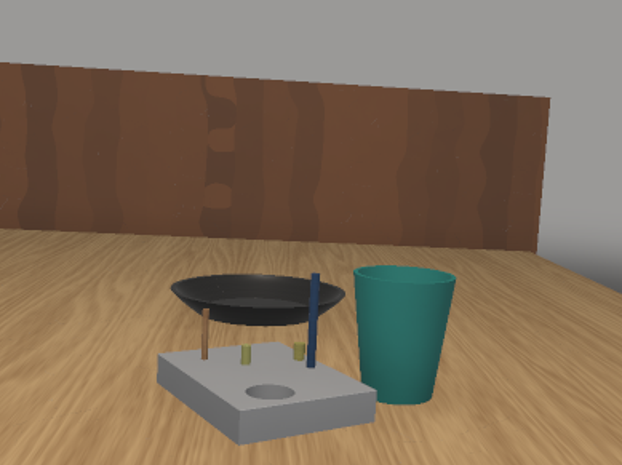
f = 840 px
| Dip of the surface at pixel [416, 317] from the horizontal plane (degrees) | 83 deg |
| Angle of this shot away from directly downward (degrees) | 83 deg |
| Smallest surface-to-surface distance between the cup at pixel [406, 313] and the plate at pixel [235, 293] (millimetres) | 148 millimetres |
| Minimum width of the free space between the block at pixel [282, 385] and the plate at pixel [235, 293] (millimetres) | 104 millimetres |
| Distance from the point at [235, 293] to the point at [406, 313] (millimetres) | 350 millimetres |
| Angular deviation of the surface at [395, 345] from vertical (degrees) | 7 deg |
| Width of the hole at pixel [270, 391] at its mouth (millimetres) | 29 millimetres |
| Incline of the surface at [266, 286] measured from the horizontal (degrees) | 41 deg |
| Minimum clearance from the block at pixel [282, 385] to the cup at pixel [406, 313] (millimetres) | 19 millimetres |
